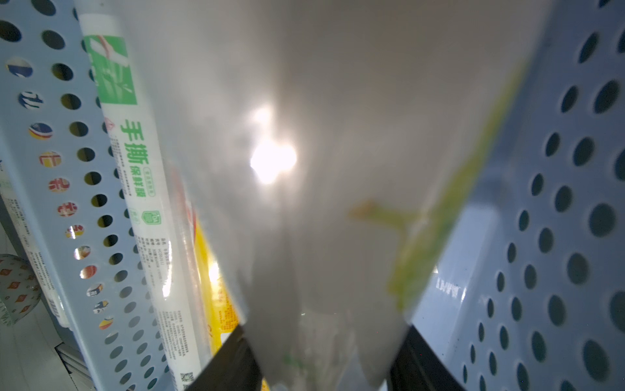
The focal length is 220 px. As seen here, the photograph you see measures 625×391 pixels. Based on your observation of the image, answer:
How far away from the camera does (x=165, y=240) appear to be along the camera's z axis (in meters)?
0.140

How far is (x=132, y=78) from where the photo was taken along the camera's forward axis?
11.2cm

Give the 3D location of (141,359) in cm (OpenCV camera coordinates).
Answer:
(-14.8, 13.3, 18.7)

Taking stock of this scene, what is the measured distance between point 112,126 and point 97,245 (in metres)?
0.080

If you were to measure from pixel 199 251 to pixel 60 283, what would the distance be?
8.6 cm

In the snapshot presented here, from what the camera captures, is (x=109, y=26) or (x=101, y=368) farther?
(x=101, y=368)

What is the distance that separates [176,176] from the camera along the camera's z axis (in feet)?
0.431

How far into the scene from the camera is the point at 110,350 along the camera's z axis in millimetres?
167

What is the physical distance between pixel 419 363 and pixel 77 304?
20.8 cm

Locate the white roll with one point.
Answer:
(304,152)

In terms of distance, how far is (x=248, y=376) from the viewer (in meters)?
0.072

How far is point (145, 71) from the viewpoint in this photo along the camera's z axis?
0.379 feet

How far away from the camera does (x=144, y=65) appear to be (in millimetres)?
114

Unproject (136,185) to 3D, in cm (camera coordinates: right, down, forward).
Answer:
(-10.4, -0.4, 12.7)

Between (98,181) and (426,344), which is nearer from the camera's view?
(426,344)

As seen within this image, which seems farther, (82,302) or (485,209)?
(82,302)

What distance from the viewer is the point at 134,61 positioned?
0.113m

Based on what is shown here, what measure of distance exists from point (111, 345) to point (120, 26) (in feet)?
0.668
